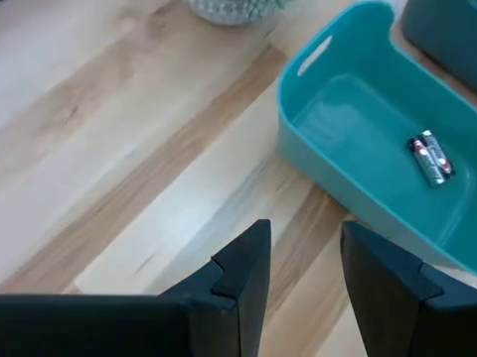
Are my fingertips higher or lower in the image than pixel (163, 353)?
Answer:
higher
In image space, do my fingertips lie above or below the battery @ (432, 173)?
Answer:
below
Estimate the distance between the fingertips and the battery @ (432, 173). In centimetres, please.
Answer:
roughly 22.1 centimetres
